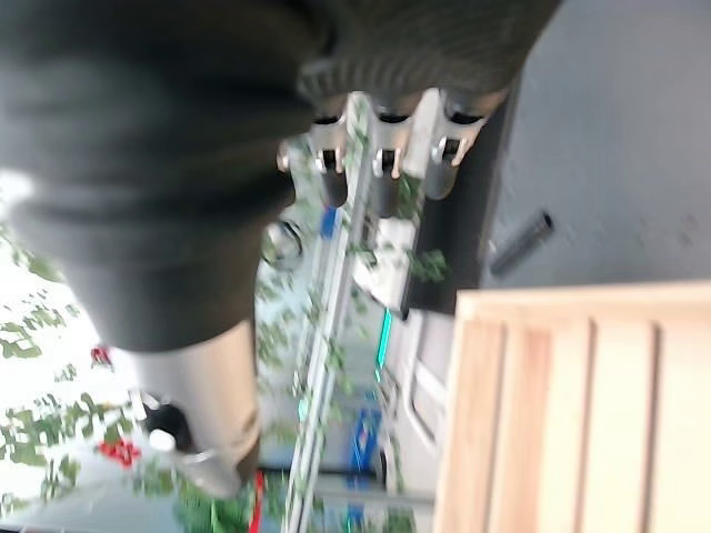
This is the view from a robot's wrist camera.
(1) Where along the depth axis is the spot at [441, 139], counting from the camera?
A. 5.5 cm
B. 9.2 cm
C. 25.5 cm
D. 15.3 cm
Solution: D. 15.3 cm
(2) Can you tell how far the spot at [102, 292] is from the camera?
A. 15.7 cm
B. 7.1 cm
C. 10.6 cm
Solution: B. 7.1 cm
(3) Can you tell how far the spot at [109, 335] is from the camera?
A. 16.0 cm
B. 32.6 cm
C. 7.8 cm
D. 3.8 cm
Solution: C. 7.8 cm
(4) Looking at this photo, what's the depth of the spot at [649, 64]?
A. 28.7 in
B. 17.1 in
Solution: B. 17.1 in
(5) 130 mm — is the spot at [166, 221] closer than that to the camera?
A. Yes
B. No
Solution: A. Yes
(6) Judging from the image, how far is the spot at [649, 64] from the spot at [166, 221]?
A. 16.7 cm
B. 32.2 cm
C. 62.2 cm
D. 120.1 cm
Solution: C. 62.2 cm
